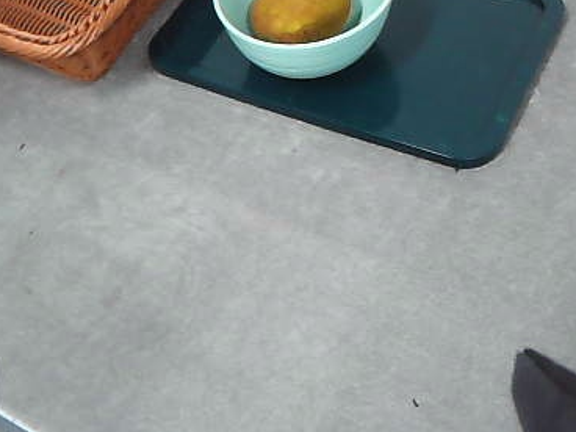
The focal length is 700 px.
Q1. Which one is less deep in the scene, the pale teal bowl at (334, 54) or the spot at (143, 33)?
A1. The pale teal bowl at (334, 54).

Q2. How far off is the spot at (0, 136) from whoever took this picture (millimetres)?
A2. 505 millimetres.

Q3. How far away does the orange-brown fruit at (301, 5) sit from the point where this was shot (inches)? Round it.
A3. 18 inches.

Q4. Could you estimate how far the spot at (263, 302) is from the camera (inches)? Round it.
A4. 16 inches.

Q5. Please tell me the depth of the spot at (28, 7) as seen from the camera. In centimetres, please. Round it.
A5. 56 centimetres.

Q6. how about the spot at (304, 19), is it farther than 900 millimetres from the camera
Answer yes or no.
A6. No.

